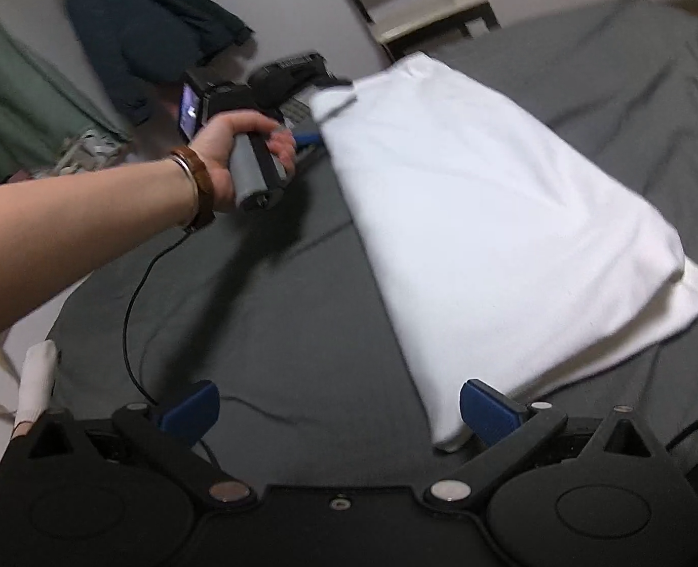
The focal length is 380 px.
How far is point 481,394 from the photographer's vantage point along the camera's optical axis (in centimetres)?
11.7

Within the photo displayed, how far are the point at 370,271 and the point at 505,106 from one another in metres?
0.172

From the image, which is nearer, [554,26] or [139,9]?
[554,26]

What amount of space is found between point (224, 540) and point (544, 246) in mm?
185

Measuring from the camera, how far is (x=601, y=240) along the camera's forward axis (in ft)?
0.497

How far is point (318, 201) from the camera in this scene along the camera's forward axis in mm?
363

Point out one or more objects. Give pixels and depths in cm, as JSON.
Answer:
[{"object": "folded white cloth garment", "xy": [486, 226], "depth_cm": 20.3}, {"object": "dark grey bed sheet", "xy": [282, 328], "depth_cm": 28.0}]

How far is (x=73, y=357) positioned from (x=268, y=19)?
1442 millimetres

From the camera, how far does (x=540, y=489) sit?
0.051 metres

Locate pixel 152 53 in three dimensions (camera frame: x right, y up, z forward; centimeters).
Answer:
(-64.9, 77.8, 96.6)

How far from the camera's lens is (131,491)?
4.7 centimetres

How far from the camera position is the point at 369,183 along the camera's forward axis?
0.267 m

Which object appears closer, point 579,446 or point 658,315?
point 579,446

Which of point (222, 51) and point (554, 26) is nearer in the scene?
point (554, 26)

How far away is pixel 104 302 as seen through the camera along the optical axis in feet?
1.841

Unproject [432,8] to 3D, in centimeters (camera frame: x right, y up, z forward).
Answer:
(28.4, 92.5, 100.0)

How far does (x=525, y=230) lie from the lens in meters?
0.188

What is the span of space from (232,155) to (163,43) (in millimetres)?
1123
